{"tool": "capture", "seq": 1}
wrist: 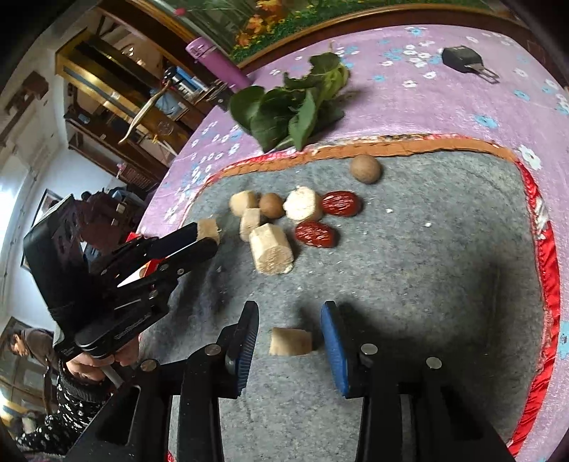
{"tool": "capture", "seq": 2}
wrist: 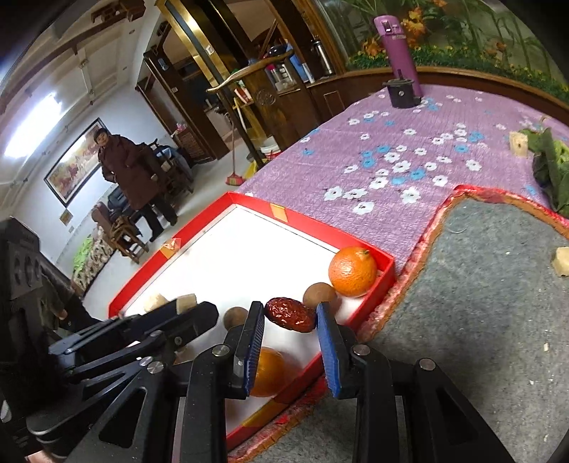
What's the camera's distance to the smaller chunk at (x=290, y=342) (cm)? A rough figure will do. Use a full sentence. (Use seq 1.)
The camera is separated from the smaller chunk at (x=290, y=342) by 12 cm.
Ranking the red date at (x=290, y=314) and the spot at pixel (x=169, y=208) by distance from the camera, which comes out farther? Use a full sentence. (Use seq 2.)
Looking at the red date at (x=290, y=314) and the spot at pixel (x=169, y=208), the one further back is the spot at pixel (x=169, y=208).
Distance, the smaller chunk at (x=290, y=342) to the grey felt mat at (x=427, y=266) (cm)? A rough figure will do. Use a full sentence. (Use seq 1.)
Between the smaller chunk at (x=290, y=342) and the grey felt mat at (x=427, y=266), the distance is 9 cm.
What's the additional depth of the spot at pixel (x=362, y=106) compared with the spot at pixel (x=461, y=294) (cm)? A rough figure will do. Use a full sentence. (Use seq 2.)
Measured from the camera, the spot at pixel (x=362, y=106) sits behind the spot at pixel (x=461, y=294) by 29 cm.
